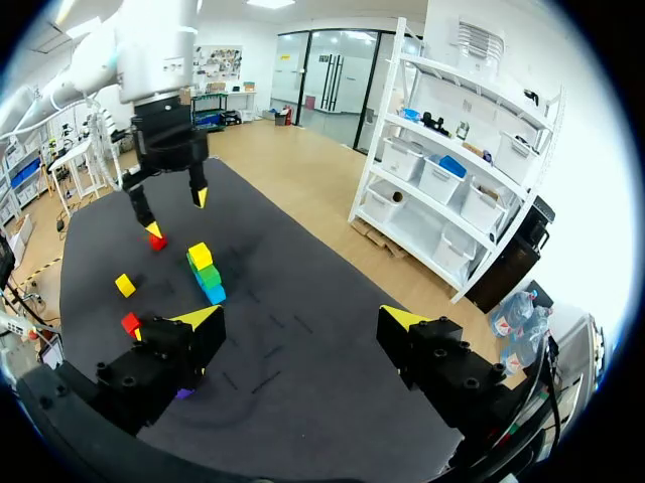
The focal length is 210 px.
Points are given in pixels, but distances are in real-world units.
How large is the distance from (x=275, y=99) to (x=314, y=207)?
3.511m

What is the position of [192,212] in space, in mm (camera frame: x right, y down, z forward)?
(-319, -59, 528)

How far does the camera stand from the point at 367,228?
1.727 metres

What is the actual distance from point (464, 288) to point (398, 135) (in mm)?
1351

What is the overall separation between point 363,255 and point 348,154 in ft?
6.949

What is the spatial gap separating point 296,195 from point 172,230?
64.21 inches

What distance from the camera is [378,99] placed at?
264.5cm

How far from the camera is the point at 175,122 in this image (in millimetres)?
188

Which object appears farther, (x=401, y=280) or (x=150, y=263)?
(x=401, y=280)

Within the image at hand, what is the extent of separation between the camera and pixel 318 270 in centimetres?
45.2

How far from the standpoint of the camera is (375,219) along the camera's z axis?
5.412 ft

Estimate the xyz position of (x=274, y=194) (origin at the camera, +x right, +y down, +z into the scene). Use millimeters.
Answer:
(-322, -379, 2005)

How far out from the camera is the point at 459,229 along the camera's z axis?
1.332 metres

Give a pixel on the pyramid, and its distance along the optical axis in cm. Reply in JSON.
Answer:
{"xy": [207, 273], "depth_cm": 33.0}

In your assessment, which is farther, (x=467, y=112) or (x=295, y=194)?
(x=295, y=194)

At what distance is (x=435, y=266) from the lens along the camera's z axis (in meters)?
1.341

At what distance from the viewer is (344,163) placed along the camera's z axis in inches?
111.03

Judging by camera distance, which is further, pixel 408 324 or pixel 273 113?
pixel 273 113
